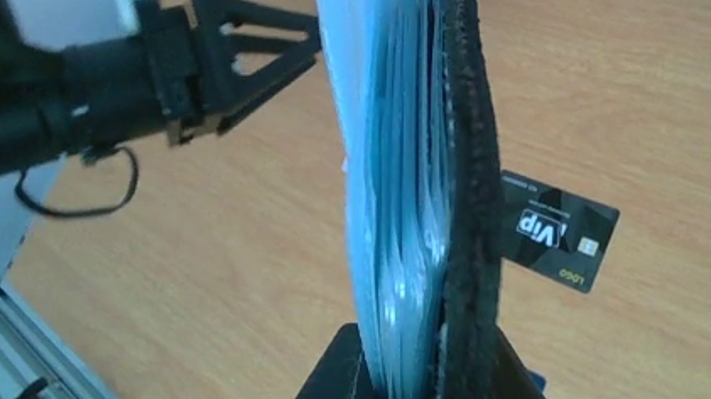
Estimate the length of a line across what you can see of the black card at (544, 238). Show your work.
Real span ≈ 5.3 cm
Edge pixels: (534, 269), (562, 189)
Apparent span = sqrt((562 - 534)^2 + (269 - 189)^2) = 85 px
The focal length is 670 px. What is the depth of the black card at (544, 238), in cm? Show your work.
Depth = focal length * real span / apparent span = 670 * 5.3 / 85 = 41.8 cm
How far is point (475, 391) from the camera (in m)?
0.07
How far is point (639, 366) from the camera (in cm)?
36.3
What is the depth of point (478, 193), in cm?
6.7
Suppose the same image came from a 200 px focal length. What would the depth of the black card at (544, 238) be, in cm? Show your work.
Depth = focal length * real span / apparent span = 200 * 5.3 / 85 = 12.5 cm
